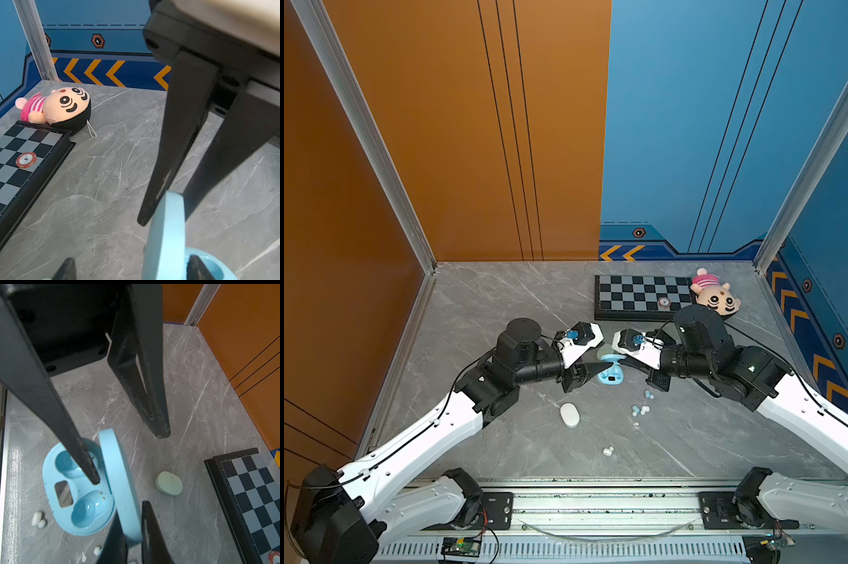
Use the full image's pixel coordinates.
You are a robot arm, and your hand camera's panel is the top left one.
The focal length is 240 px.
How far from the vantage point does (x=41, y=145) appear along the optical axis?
1.664ft

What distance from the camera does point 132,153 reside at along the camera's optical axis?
52.3 centimetres

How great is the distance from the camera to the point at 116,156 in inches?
20.48

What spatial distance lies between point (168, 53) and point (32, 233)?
403 millimetres

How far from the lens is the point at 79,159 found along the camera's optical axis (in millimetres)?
522

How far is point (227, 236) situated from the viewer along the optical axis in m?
0.381

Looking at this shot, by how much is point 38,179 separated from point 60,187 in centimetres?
4.4

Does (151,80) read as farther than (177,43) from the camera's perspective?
Yes

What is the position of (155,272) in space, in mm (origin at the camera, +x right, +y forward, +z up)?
(5, 88, -45)

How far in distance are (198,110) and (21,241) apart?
41.0 centimetres

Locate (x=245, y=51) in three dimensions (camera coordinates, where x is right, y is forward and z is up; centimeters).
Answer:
(4.1, 9.4, 3.3)

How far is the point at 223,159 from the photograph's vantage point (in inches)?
4.00

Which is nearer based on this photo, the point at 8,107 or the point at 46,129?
the point at 46,129

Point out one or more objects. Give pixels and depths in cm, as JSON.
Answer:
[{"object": "red chip", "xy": [25, 160], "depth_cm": 47.4}]

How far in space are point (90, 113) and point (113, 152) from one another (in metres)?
0.119

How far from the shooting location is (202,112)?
11.2cm

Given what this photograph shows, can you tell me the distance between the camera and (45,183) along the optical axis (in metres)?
0.473

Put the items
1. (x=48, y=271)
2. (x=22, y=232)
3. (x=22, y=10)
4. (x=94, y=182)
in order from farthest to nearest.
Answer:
1. (x=22, y=10)
2. (x=94, y=182)
3. (x=22, y=232)
4. (x=48, y=271)
